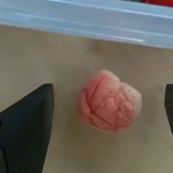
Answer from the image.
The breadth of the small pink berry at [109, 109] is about 2.2 cm.
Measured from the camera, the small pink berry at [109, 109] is 9.2 cm away.
